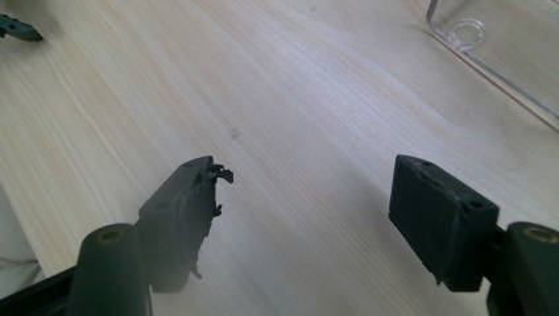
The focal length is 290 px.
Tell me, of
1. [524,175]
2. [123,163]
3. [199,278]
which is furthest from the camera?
[123,163]

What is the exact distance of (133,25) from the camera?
0.655 ft

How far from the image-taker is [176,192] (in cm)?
7.5

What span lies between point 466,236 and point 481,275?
1.2 centimetres

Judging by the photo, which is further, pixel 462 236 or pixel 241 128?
pixel 241 128

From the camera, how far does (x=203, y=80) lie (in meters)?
0.175

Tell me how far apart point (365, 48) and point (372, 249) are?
10.3cm

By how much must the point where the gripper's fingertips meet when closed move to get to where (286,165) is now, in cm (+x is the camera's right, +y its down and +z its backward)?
(-0.5, -0.2, -4.0)

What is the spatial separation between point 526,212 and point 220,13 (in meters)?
0.192

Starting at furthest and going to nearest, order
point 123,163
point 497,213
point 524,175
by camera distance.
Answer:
point 123,163
point 524,175
point 497,213

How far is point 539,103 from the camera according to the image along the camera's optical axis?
127 mm

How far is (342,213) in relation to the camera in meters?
0.141

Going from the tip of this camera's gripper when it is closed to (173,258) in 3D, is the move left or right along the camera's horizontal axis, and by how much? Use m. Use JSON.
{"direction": "left", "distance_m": 0.035}

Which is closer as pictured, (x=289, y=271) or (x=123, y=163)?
(x=289, y=271)

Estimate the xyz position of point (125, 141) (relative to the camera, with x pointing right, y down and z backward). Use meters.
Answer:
(-0.099, -0.010, -0.184)

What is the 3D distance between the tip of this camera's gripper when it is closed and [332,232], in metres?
0.045

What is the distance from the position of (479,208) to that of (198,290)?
0.140m

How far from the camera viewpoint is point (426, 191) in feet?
0.261

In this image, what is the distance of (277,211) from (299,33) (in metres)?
0.101

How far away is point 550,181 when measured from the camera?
0.121 metres

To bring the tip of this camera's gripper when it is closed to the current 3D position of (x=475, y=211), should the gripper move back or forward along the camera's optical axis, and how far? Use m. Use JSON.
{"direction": "back", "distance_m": 0.047}

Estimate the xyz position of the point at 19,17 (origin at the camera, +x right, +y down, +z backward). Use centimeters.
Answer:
(-21.2, -11.4, -23.3)

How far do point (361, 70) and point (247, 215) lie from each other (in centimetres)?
9.8

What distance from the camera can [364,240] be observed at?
0.137 meters

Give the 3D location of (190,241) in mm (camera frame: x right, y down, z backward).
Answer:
(-24, 23, -77)

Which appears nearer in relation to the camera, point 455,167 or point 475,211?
point 475,211

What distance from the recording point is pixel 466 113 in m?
0.134
